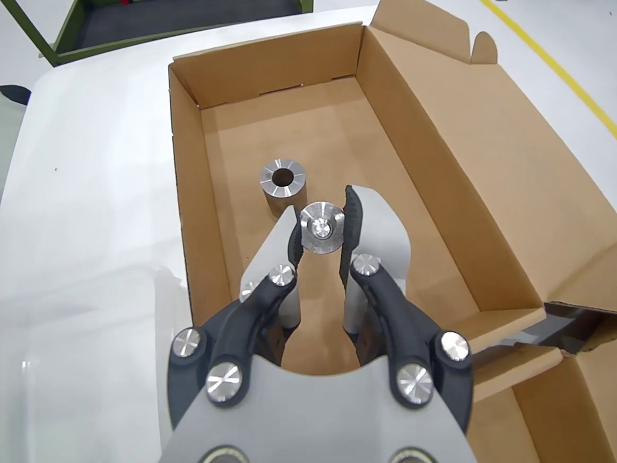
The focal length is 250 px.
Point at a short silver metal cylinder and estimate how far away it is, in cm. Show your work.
Position in the image: (281, 178)
Endpoints: (264, 193), (305, 177)
Size in pixels = √((305 − 264)² + (193 − 177)²) = 44 px
Physical size ≈ 3.5 cm
Depth = focal length × physical size ÷ size in pixels = 250 × 3.5 ÷ 44 = 19.9 cm
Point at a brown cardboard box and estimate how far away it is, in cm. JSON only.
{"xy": [392, 106], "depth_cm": 26.8}
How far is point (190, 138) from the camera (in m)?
0.242
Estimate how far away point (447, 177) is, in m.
0.216
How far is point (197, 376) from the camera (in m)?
0.063
